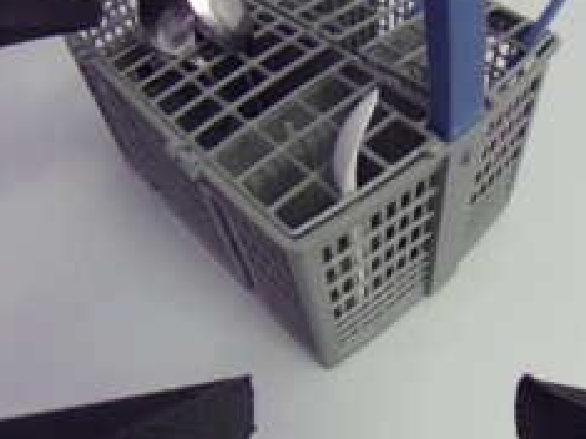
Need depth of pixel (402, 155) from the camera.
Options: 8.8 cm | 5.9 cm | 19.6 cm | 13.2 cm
19.6 cm
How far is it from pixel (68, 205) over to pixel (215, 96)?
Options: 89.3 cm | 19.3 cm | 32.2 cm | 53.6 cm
19.3 cm
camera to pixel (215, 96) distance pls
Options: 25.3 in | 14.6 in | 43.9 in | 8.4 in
8.4 in
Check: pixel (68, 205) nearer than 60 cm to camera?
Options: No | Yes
Yes
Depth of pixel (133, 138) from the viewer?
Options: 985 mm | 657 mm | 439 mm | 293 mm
293 mm
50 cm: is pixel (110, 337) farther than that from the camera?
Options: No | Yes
No
